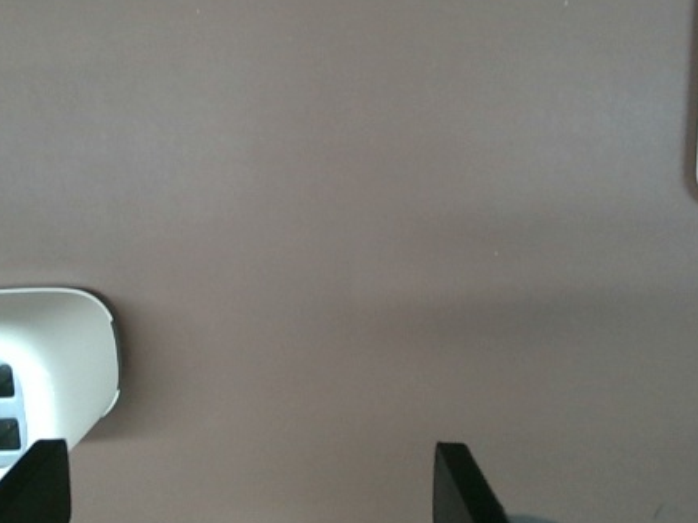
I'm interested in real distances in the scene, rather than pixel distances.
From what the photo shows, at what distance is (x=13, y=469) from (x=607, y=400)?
0.615 meters

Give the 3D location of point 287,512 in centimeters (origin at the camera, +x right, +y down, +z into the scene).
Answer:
(-6.3, 25.4, 63.0)

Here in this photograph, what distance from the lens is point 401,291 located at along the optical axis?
613 mm

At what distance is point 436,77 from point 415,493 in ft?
1.346

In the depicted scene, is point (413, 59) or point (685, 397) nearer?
point (413, 59)

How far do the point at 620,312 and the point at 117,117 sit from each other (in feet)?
1.715

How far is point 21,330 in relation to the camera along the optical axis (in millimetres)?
451

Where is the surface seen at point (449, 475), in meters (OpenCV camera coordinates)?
(0.021, 0.046, 0.137)

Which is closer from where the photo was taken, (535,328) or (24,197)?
(24,197)

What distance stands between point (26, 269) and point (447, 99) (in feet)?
1.441

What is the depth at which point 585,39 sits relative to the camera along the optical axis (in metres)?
0.597

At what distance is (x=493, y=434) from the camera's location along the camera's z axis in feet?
2.090

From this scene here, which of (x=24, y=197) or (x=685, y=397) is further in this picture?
(x=685, y=397)

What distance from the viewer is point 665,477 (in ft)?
2.154

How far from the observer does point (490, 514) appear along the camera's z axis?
120 millimetres

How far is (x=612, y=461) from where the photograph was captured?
0.650 meters

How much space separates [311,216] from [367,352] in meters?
0.145

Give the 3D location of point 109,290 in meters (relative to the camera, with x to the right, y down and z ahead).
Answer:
(-0.235, 0.028, 0.590)

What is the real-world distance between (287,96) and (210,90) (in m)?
0.073

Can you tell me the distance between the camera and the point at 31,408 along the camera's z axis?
1.439 feet

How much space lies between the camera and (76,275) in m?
0.585
